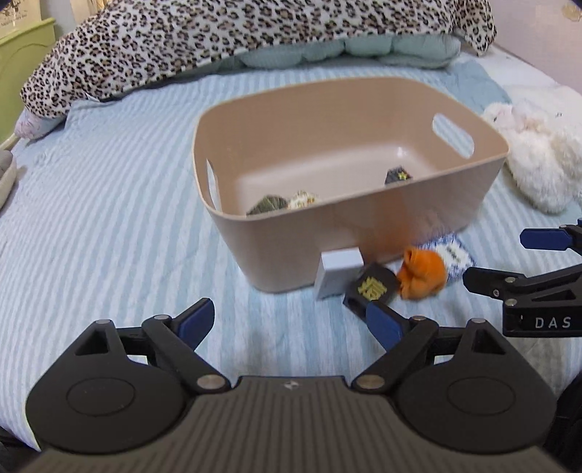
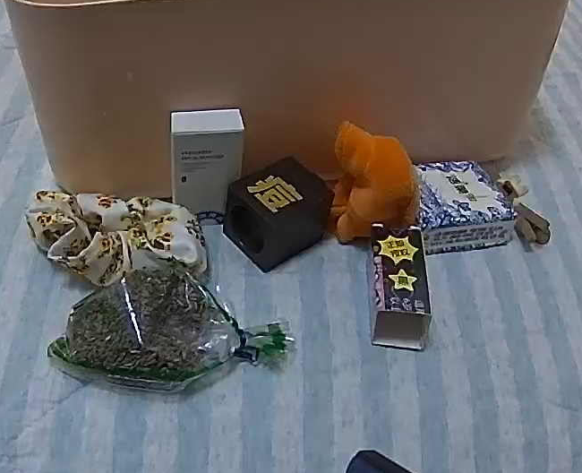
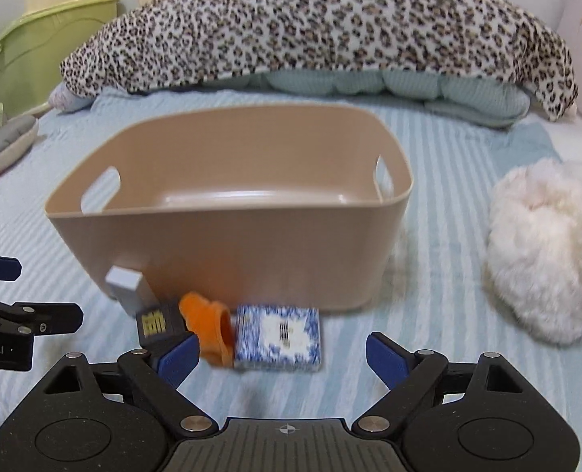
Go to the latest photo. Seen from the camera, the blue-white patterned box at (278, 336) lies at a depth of 21.4 cm.
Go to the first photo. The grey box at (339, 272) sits 20.3 cm from the camera.
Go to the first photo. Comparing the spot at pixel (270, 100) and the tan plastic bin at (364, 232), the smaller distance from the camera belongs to the tan plastic bin at (364, 232).
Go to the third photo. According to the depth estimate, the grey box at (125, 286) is 20.1 cm from the camera.
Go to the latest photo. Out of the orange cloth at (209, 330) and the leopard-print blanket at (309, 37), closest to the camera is the orange cloth.
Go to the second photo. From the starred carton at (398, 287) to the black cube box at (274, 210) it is 6.5 cm.
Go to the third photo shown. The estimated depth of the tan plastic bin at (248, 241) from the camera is 18.4 cm.
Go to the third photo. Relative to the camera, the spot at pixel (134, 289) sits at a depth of 20.1 cm.
